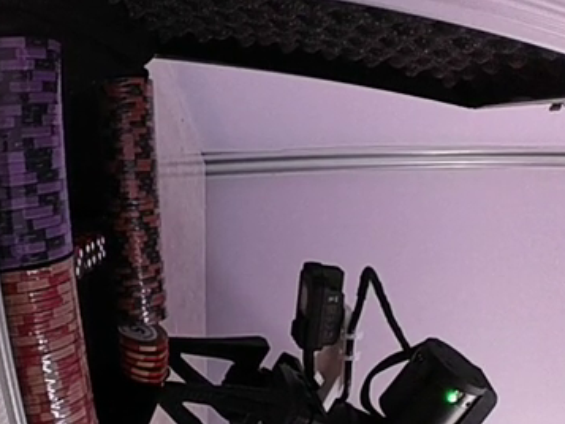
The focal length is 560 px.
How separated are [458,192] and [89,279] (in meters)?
0.764

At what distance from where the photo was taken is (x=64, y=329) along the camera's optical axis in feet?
0.541

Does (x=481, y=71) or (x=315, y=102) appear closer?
(x=481, y=71)

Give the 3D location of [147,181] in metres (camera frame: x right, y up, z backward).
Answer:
(-0.073, 0.017, -0.300)

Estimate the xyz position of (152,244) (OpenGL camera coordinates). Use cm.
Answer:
(-7.2, -1.8, -30.4)

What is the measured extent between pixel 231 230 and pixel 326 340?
1.848 ft

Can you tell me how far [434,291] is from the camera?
877mm

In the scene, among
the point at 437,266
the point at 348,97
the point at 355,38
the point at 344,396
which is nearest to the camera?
the point at 355,38

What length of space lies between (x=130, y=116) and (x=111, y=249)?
7.2cm

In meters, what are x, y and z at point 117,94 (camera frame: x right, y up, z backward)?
(-0.086, 0.063, -0.281)

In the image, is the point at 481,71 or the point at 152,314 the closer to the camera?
the point at 481,71

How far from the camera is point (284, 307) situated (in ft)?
2.855

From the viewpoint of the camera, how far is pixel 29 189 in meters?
0.154

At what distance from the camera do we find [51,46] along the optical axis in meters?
0.159

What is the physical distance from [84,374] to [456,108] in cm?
70.9

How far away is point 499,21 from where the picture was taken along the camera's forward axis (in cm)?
13.0

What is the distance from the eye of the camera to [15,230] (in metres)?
0.152

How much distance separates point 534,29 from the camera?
13.0cm

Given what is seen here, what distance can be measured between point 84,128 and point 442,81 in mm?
202

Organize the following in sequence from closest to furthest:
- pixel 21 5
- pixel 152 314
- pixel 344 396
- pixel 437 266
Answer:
pixel 21 5
pixel 152 314
pixel 344 396
pixel 437 266

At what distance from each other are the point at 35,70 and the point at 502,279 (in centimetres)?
86.6

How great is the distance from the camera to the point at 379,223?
35.75 inches

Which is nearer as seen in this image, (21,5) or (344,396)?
(21,5)
